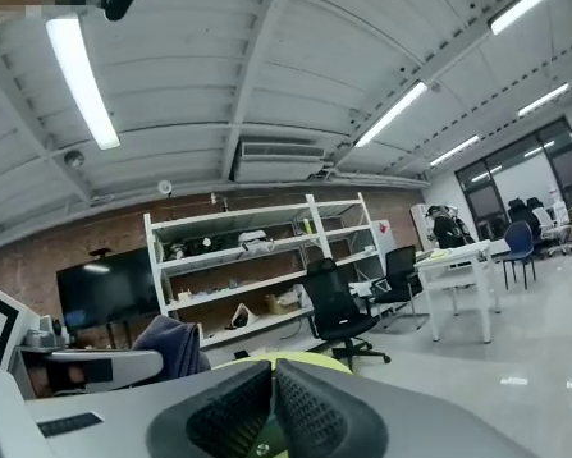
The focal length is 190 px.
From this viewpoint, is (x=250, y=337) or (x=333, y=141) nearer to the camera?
(x=250, y=337)

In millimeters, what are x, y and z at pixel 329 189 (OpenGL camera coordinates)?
(882, 804, -3967)

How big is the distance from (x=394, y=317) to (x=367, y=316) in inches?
52.73

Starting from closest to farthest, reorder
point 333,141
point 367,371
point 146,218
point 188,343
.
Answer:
1. point 188,343
2. point 367,371
3. point 146,218
4. point 333,141

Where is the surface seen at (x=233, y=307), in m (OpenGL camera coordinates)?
(-0.715, -1.060, -2.425)

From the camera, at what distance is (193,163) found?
271.3cm

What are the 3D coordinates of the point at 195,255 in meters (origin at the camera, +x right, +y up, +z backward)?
(-0.983, -0.262, -1.957)

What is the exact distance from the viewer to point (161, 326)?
6.21 inches

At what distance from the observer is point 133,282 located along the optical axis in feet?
5.57

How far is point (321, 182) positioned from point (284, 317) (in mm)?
2643

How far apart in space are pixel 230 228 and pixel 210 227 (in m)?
0.36

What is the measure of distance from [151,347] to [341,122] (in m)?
3.39

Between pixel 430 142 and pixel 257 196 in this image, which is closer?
pixel 257 196

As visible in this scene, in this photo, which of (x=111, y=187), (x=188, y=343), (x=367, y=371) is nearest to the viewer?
(x=188, y=343)

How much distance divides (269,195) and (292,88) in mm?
1669

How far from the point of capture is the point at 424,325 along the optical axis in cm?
191.8

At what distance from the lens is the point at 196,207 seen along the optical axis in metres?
2.76

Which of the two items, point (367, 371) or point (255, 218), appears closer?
point (367, 371)

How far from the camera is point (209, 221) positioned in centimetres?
218.9

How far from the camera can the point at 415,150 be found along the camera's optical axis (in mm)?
4121

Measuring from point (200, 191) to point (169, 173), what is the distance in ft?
1.86

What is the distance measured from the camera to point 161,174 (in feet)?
8.65

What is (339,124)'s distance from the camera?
9.560 ft
